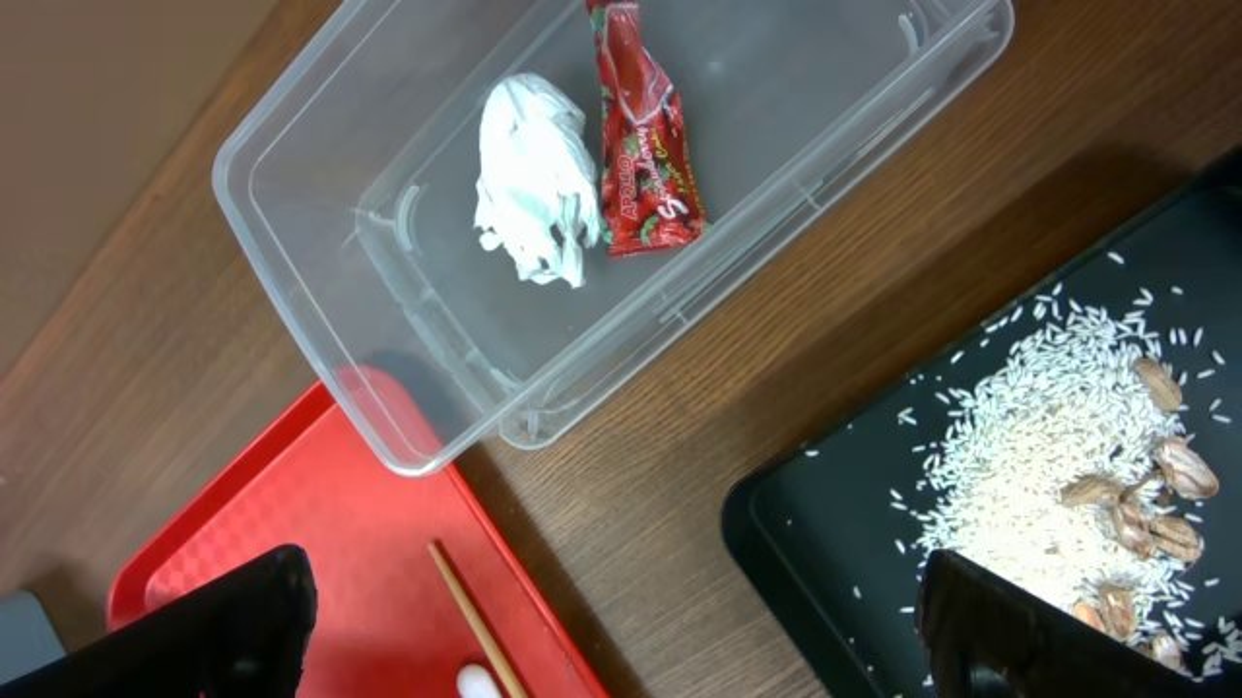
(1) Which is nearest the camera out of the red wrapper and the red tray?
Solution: the red wrapper
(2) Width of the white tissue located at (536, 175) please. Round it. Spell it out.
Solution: six centimetres
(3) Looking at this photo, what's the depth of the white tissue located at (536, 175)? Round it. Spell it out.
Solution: thirty-two centimetres
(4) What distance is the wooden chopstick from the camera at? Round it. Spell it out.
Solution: thirty-five centimetres
